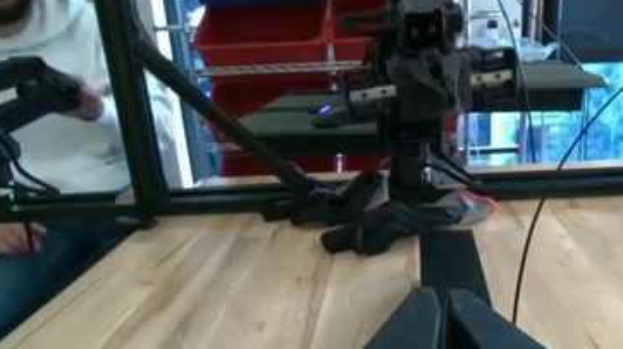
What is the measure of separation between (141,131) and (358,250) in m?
0.33

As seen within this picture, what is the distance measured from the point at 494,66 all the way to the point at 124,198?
505 mm

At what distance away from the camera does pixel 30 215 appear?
0.78m

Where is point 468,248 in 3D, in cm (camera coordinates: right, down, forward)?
(16.5, 7.7, 56.9)

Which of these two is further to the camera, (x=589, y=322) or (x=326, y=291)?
(x=326, y=291)

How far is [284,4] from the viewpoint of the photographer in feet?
6.31

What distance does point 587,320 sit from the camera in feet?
1.36

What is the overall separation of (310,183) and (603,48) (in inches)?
92.62

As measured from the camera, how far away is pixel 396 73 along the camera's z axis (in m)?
0.55

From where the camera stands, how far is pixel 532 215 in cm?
64.4

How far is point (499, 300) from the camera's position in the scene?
0.46m

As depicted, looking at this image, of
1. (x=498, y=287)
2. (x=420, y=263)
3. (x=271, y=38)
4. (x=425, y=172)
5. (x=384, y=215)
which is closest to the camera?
(x=498, y=287)

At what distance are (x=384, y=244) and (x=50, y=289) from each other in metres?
0.34

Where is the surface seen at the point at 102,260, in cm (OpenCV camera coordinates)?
(-22.9, 9.7, 65.6)

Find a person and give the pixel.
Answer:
[43, 30]

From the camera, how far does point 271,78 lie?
1.93 metres

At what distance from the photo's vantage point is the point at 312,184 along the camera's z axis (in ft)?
2.42
